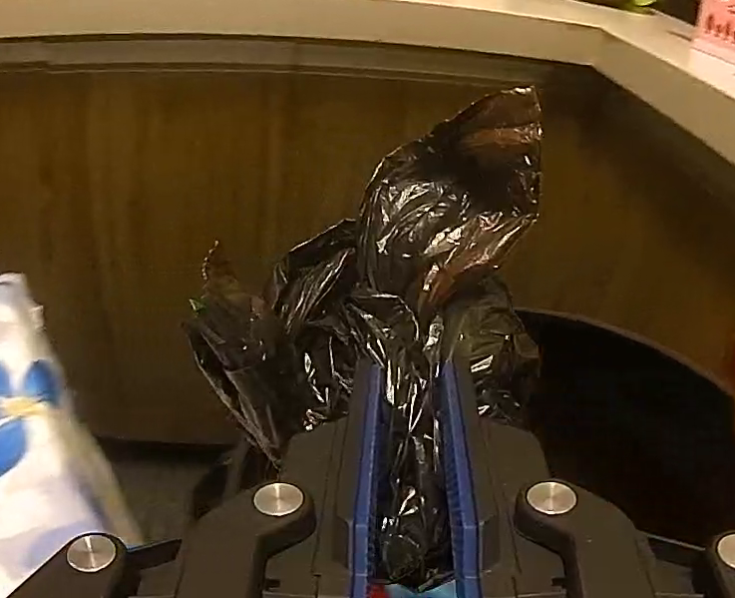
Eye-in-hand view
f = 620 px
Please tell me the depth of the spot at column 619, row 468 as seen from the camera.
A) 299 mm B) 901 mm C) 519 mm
A
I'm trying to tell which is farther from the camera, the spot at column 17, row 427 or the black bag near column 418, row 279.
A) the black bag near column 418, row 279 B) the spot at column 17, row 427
B
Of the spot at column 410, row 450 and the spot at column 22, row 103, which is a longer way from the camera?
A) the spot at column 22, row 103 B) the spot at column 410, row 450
A
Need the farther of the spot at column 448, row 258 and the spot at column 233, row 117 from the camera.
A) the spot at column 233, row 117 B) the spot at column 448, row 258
A
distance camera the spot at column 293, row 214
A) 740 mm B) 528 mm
A
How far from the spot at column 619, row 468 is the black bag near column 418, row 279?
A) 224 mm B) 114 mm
A
